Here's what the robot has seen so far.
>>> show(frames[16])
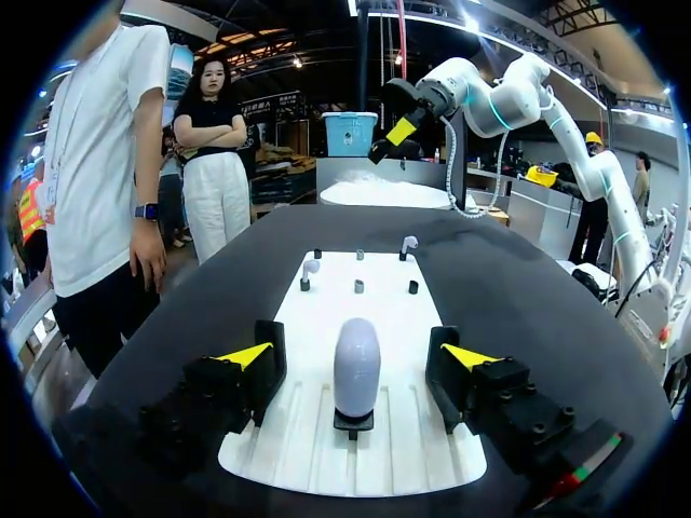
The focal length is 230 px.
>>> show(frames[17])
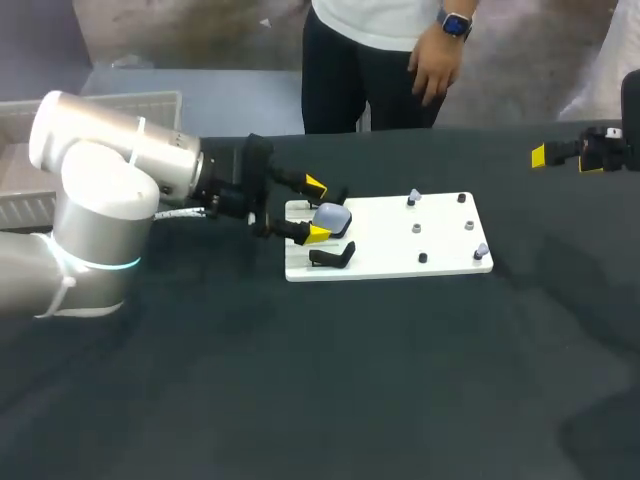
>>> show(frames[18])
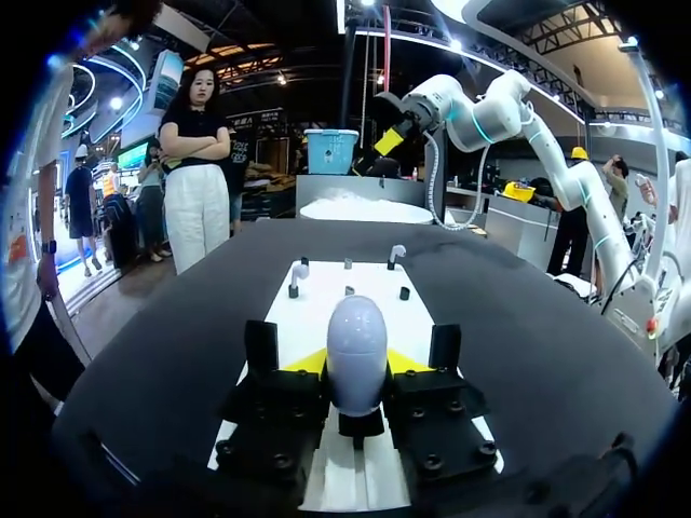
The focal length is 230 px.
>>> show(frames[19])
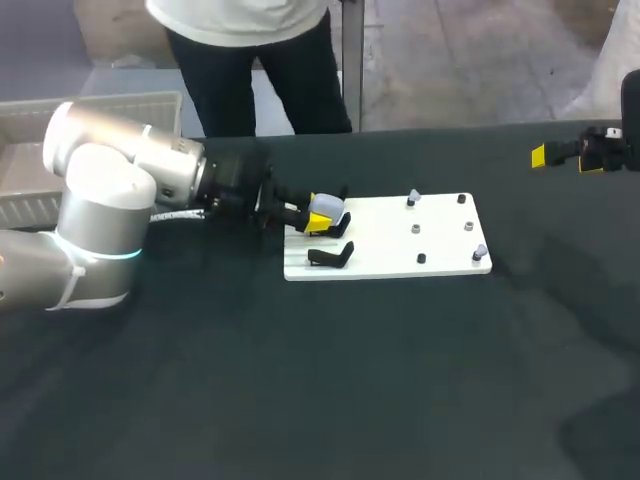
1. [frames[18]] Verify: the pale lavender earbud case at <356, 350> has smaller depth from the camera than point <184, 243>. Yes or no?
Yes.
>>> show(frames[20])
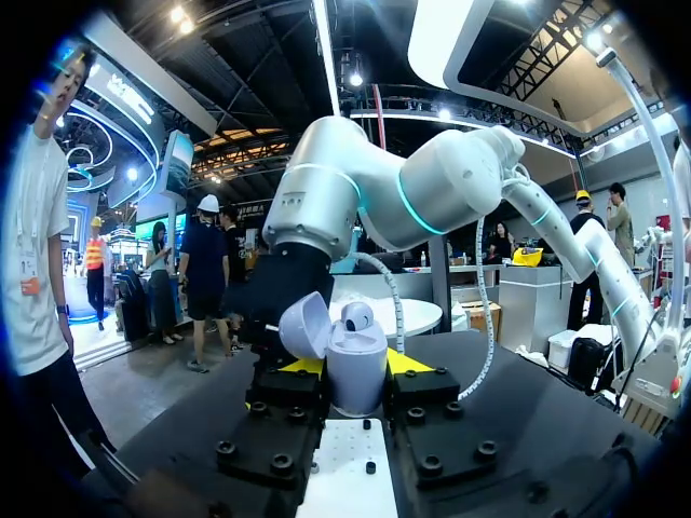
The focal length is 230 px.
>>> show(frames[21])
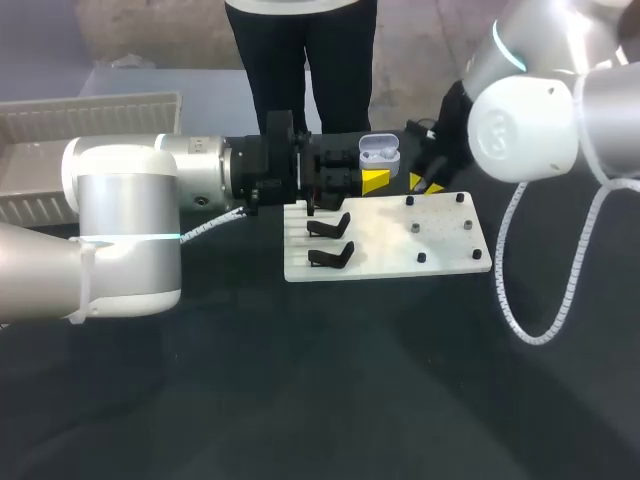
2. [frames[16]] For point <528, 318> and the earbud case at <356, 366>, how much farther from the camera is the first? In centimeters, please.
10.4 centimetres.
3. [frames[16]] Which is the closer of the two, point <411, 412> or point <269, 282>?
Point <411, 412>.
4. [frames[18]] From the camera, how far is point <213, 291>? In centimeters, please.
23.9 centimetres.
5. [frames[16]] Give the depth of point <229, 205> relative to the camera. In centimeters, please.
96.5 centimetres.
